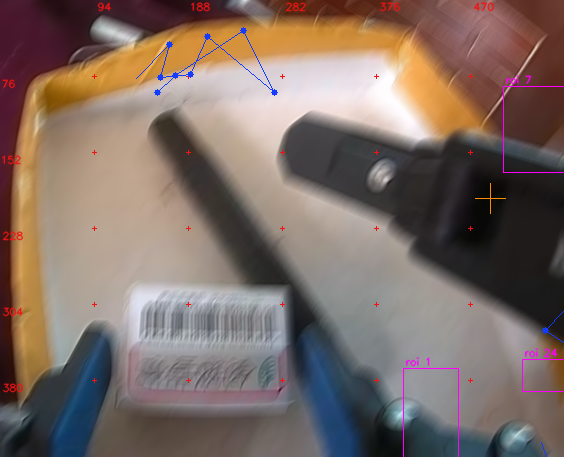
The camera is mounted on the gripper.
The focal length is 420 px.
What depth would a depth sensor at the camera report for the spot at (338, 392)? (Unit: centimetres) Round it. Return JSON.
{"estimate_cm": 9}
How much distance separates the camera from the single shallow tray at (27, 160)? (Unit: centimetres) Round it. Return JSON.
{"estimate_cm": 12}
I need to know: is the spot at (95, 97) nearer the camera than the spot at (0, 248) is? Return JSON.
{"estimate": false}
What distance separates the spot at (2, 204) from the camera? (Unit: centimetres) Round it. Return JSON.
{"estimate_cm": 15}
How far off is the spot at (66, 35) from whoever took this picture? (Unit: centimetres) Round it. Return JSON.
{"estimate_cm": 20}
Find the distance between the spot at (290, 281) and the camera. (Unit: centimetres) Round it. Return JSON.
{"estimate_cm": 15}
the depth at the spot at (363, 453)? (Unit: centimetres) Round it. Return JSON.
{"estimate_cm": 7}
